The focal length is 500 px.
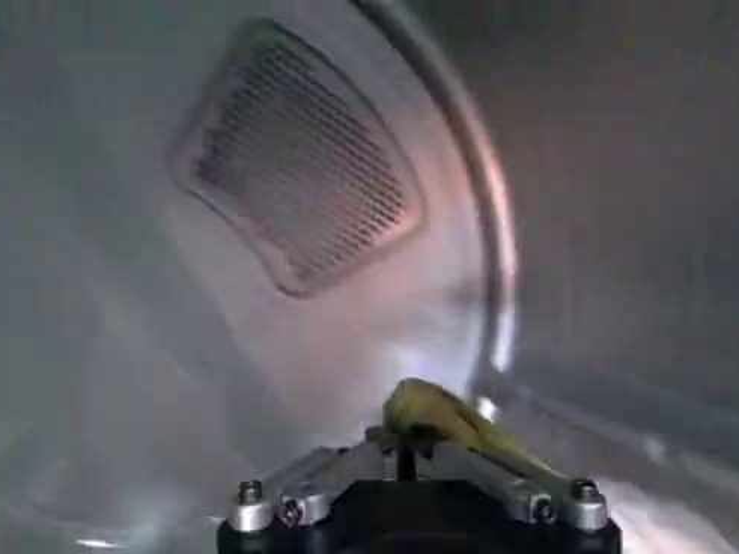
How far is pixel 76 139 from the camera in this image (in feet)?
1.310

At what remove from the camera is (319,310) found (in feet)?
1.547

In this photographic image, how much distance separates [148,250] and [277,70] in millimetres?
193

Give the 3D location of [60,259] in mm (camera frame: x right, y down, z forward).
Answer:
(-255, -14, 410)

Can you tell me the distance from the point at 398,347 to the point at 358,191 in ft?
0.509

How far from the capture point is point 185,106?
0.420 meters

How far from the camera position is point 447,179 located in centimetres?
48.5

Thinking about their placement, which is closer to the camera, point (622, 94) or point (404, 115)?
point (622, 94)

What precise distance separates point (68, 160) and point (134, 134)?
5.5cm

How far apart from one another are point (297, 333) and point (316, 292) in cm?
4.2

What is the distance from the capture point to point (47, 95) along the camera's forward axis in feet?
1.271

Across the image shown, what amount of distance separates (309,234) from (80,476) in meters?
0.291

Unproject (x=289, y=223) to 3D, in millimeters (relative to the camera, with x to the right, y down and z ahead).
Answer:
(-73, -49, 458)

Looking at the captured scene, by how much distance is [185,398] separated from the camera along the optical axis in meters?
0.448

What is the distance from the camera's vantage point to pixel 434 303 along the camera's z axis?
0.494m

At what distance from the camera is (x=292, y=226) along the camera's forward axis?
0.459 metres

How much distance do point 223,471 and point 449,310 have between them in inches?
10.39

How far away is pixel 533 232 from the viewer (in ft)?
1.494

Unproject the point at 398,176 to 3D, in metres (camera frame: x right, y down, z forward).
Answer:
(0.027, -0.095, 0.476)
